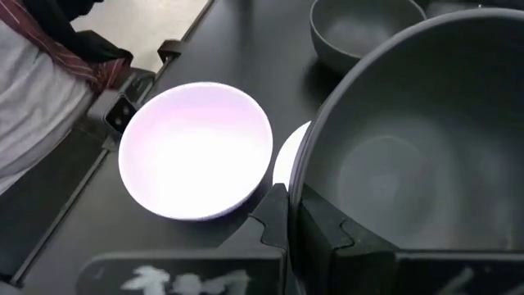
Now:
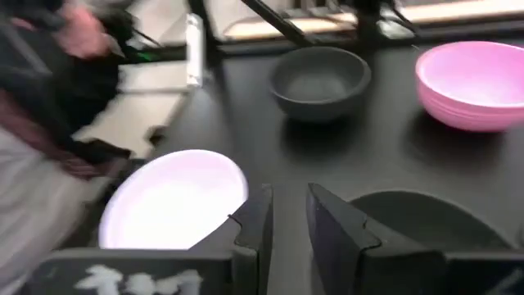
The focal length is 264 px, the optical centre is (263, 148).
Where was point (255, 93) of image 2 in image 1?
[284, 20]
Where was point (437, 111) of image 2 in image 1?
hidden
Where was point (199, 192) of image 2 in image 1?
[213, 129]
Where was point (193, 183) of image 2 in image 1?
[208, 119]
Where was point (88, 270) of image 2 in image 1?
on the gripper
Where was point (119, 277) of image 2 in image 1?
on the gripper
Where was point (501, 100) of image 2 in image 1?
out of view
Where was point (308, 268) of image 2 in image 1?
hidden
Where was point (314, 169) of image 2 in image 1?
hidden
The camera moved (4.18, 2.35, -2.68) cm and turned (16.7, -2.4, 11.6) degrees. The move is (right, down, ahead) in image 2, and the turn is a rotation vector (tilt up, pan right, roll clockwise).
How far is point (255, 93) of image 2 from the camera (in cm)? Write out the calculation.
In image 1: (284, 20)
Lens distortion: small
Corrected for the turn = (284, 20) rotated by (-16.7, 2.4, -11.6) degrees = (276, 102)
Shift in x = 276 - 255 = 21 px
Pixels from centre = 276 - 263 = 13 px
Depth = (focal length * move right - pixels from centre * move ahead) / shift = (264 * 4.18 - 13 * (-2.68)) / 21 = (1103.52 - (-34.84)) / 21 = 1138.36 / 21 = 54.2 cm
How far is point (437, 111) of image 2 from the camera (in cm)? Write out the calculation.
In image 1: hidden, so can't triangulate
Depth ≈ 35.0 cm
